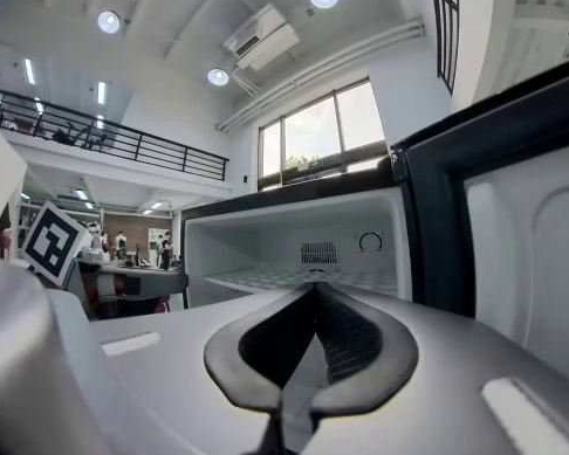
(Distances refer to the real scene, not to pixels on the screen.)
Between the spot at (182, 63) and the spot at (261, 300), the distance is 580.5 centimeters.
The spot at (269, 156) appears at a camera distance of 451.4 centimeters.
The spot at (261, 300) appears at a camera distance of 9.1 centimeters.
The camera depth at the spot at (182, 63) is 316.9 centimeters.
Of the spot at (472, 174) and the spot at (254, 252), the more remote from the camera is the spot at (254, 252).
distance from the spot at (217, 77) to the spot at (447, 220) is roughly 492.7 centimeters
